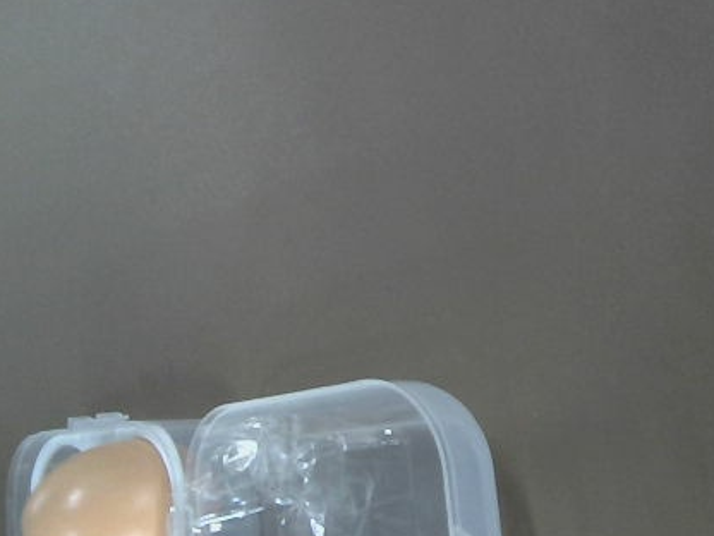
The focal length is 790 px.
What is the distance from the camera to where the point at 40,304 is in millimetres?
383

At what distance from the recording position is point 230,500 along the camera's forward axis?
0.755 ft

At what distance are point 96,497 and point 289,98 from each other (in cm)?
14.2

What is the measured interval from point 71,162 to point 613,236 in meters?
0.267

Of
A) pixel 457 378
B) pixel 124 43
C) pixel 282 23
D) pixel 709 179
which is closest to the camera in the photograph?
pixel 709 179

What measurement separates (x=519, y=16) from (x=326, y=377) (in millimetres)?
126

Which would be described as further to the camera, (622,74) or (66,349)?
(66,349)

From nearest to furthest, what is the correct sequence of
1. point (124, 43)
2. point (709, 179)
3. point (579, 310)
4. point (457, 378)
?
point (709, 179), point (579, 310), point (457, 378), point (124, 43)

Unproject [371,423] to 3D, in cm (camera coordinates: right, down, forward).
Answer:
(0.4, 4.3, 22.2)

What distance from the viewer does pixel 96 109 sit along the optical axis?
36.2 centimetres

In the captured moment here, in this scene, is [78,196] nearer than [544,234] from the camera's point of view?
No

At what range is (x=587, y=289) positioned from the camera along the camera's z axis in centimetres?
20.0

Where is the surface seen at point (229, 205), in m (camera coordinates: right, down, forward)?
(-0.047, -0.023, 0.296)

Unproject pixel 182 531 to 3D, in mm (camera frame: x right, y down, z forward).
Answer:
(-50, 76, 236)

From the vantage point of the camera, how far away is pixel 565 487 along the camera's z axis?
200 millimetres

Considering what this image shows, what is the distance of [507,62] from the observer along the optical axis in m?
0.219

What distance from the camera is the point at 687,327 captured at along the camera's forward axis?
182mm

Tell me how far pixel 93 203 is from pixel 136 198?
0.105ft

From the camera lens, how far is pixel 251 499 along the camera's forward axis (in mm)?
229

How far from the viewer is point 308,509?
226 millimetres

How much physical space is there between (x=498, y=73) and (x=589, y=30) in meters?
0.028

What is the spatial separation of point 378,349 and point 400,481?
43 millimetres

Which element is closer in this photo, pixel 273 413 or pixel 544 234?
pixel 544 234
